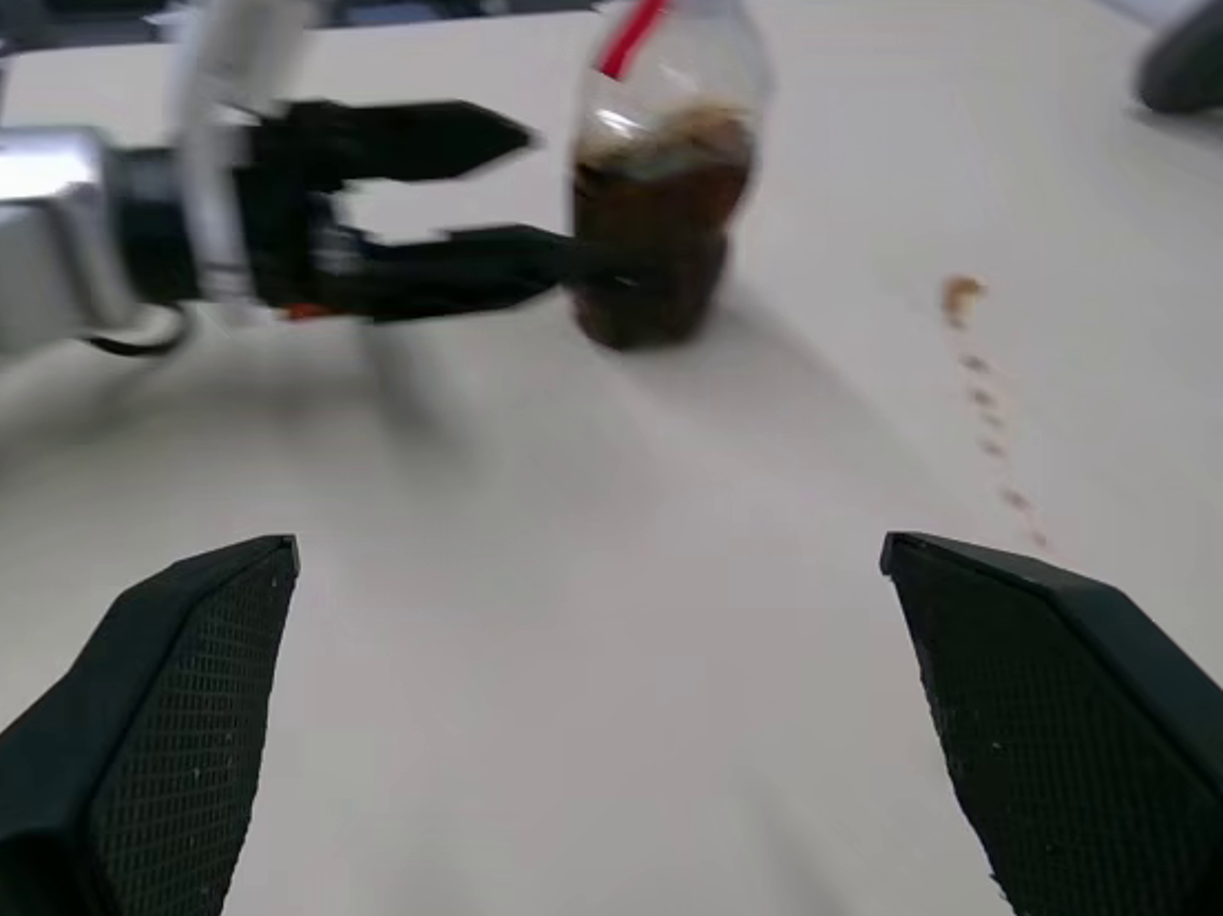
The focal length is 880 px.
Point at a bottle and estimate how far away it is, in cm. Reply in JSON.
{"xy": [675, 102], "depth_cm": 26.7}
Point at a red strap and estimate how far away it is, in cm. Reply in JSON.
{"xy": [651, 9], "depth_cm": 25.3}
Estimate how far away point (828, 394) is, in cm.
31.6
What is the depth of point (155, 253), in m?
0.254
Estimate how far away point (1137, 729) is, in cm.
6.3
